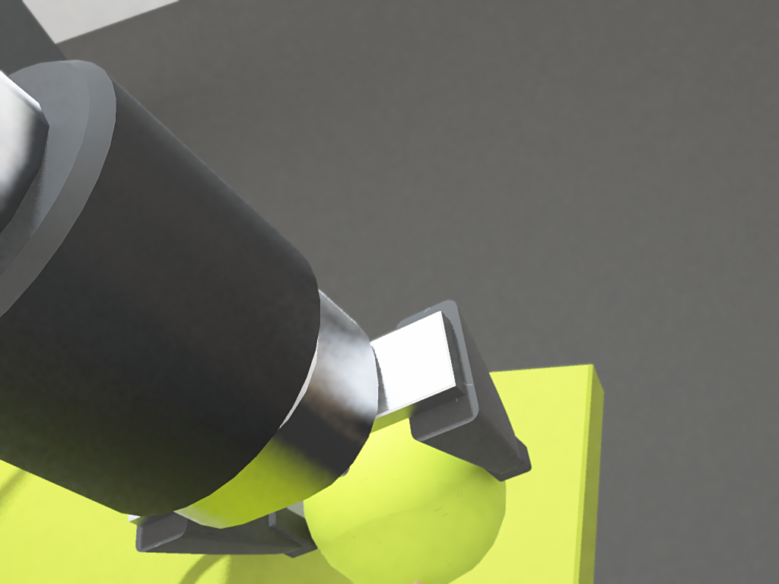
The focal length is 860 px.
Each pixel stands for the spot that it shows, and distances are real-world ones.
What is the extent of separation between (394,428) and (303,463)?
0.063 m

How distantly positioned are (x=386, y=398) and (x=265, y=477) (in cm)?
3.4

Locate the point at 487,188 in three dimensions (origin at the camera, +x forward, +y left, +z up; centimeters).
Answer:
(192.6, -21.8, 23.2)

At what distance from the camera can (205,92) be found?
285.9 cm

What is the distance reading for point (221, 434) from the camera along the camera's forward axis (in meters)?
0.163

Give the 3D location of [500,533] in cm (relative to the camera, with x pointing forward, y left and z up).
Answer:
(42.0, -5.4, -11.7)

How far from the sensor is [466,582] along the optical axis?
1.344 ft

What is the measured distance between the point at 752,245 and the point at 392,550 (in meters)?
1.438

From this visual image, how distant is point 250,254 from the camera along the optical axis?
6.53 inches

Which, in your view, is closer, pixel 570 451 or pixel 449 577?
pixel 449 577

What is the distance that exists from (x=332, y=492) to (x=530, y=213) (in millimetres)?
1611

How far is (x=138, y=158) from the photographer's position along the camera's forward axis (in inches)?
5.69

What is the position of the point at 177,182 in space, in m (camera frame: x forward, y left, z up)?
(0.152, 0.037, 0.019)

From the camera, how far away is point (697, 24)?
2023mm

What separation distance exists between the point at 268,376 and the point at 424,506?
0.297 ft

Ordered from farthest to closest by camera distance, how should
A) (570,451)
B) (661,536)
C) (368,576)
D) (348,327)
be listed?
1. (661,536)
2. (570,451)
3. (368,576)
4. (348,327)

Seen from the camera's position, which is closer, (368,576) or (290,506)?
(368,576)

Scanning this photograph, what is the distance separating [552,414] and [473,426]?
0.869 feet

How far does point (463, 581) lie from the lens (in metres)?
0.411

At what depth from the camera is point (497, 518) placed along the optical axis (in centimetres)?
25.5

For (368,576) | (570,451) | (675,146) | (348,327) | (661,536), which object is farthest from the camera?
(675,146)

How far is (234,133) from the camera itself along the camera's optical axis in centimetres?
258.0

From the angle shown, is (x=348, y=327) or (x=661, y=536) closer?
(x=348, y=327)
